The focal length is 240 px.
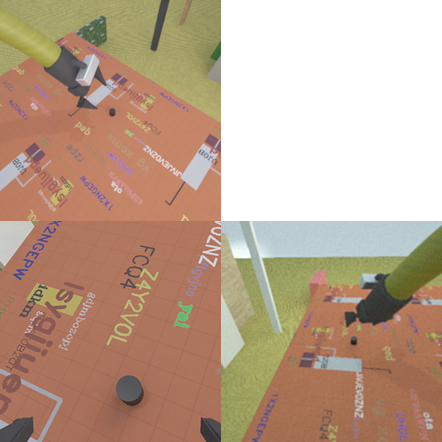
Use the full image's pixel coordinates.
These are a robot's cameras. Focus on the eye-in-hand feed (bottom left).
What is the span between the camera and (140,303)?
231mm

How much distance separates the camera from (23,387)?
21.7 centimetres

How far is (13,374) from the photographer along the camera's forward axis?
22.4 cm

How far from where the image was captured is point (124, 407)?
0.191m

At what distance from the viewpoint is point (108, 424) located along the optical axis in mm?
189

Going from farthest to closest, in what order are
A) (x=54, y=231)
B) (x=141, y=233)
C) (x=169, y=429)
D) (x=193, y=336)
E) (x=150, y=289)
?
(x=54, y=231), (x=141, y=233), (x=150, y=289), (x=193, y=336), (x=169, y=429)

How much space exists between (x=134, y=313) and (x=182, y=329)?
4.7cm

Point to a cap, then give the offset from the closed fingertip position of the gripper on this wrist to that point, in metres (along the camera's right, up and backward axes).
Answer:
(129, 390), offset (0.011, -0.003, -0.072)

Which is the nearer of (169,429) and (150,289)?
(169,429)

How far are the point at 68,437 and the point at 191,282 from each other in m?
0.178

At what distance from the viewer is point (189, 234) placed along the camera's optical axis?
25.6cm

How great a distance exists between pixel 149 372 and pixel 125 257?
0.428 feet

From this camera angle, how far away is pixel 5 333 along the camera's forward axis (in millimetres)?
247

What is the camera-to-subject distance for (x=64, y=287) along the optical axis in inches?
10.14

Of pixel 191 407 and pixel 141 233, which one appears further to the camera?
pixel 141 233

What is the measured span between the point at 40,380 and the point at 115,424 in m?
0.079

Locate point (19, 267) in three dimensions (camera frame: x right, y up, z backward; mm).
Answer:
(-108, 76, -284)

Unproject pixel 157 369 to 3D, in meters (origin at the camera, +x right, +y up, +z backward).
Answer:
(0.040, -0.032, -0.199)
